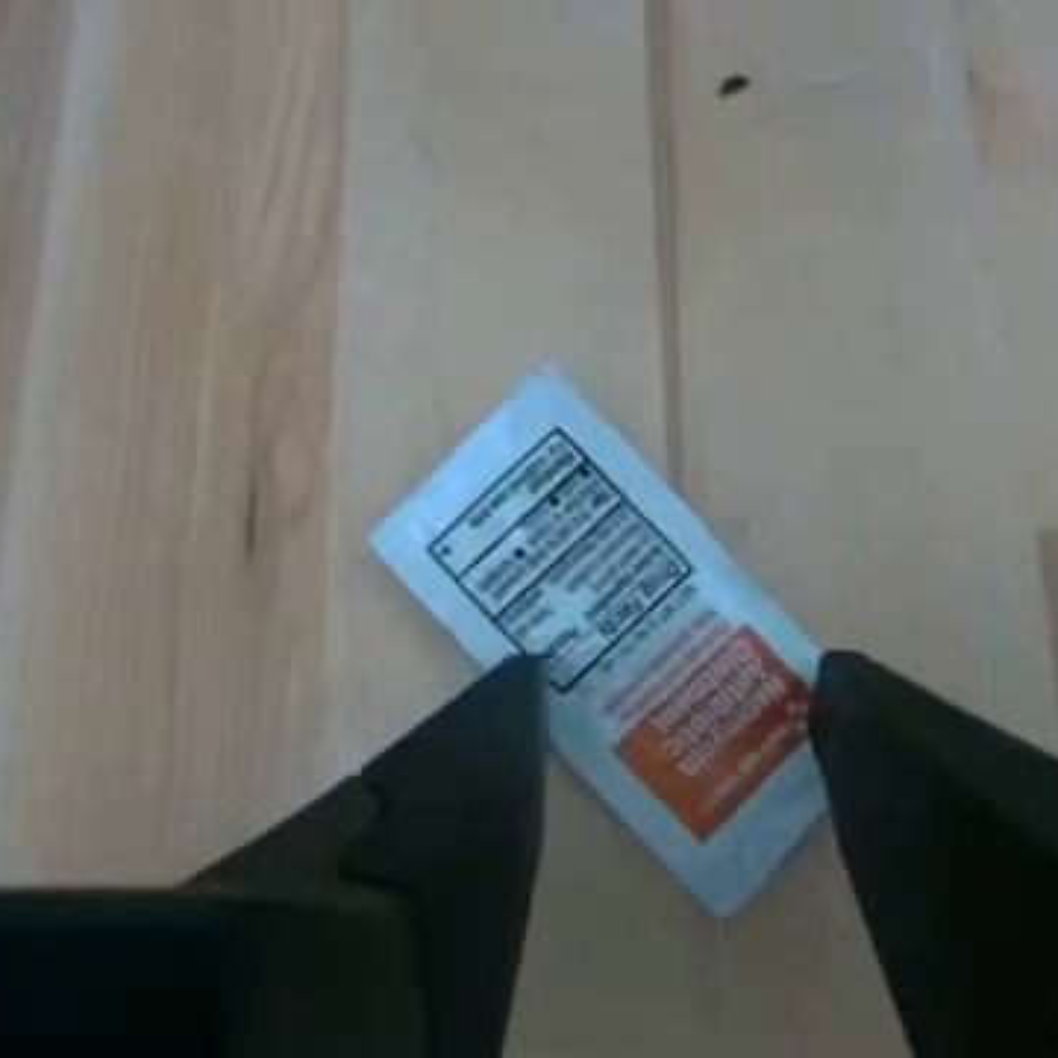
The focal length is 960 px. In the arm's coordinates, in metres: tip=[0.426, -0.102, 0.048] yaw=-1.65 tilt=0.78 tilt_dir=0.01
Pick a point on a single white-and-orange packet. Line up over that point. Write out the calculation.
Single white-and-orange packet: at (624, 630)
Going straight down, the gripper lands at: (691, 703)
Offset right in the picture ≈ -0.006 m
Offset up in the picture ≈ 0.006 m
Picture right, in the arm's axes = (cos(yaw), sin(yaw)) = (cos(-1.65), sin(-1.65)) = (-0.079, -0.997)
Picture up, in the arm's axes = (-sin(yaw), cos(yaw)) = (0.997, -0.079)
Move = offset right × picture right + offset up × picture up = -0.006 × (-0.079, -0.997) + 0.006 × (0.997, -0.079) = (0.006, 0.006) m
Target = tip + move = (0.426, -0.102) + (0.006, 0.006) = (0.432, -0.096) m
Length of the move = √(0.006² + 0.006²) = 0.008 m
Lined up before the move (within 0.02 m)? 0.008 < 0.02, so yes
